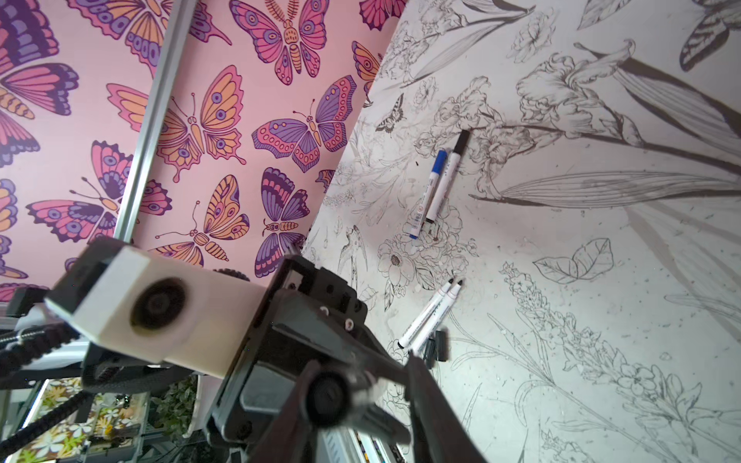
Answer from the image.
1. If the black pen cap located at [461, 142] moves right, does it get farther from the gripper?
yes
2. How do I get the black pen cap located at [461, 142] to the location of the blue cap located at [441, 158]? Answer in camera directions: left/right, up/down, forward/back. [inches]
left by 1.0 inches, down by 0.7 inches, forward by 0.7 inches
